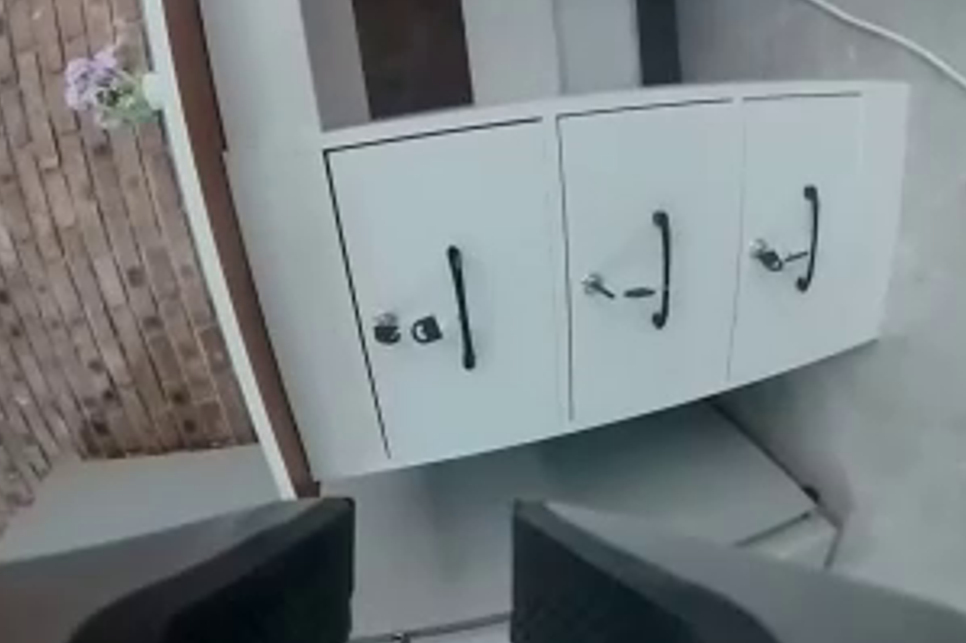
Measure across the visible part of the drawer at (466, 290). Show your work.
Actual span ≈ 17.2 cm
Edges: (360, 309), (558, 275)
Span in the image = √((558 - 360)² + (309 - 275)²) = 201 px
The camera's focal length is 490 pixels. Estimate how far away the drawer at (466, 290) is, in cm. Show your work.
Depth = focal length · actual span / span in the image = 490 · 17.2 / 201 = 41.9 cm
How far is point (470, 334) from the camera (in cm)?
41.1
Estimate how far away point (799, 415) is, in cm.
66.0
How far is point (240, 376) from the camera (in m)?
0.348
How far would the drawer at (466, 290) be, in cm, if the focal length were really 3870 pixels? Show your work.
Depth = focal length · actual span / span in the image = 3870 · 17.2 / 201 = 331.2 cm
